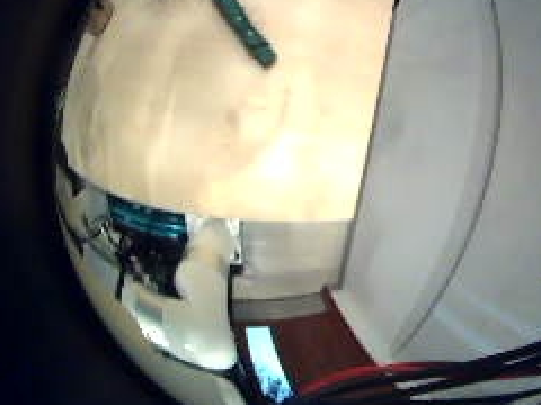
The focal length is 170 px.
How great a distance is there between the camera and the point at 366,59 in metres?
0.255

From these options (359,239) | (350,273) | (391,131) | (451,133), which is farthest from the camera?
(350,273)

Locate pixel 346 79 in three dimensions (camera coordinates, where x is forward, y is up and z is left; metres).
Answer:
(0.283, 0.270, -0.144)

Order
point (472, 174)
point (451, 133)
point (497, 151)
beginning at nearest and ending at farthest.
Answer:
point (497, 151) < point (472, 174) < point (451, 133)

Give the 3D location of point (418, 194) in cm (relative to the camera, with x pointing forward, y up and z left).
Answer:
(62.8, -0.7, -70.5)

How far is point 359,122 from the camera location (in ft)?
1.073

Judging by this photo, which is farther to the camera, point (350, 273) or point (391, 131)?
point (350, 273)

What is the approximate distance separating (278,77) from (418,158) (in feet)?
2.538

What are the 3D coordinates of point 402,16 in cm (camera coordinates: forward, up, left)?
(40.6, 118.5, -68.9)

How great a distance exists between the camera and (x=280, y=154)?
0.361 m

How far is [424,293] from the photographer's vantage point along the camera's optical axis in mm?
629

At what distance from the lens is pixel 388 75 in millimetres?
687

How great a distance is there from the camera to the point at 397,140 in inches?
28.43

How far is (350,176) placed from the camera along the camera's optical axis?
388mm

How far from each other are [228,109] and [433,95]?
854 mm

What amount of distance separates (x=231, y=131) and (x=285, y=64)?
6.86 inches

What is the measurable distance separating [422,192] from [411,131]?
341 mm

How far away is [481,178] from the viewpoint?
0.281 metres

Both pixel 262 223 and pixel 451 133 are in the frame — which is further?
pixel 262 223

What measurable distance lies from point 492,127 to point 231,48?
84.0 cm

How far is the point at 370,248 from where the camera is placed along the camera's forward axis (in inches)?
44.95

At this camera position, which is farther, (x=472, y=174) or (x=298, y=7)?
(x=472, y=174)

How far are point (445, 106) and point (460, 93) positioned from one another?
0.100m
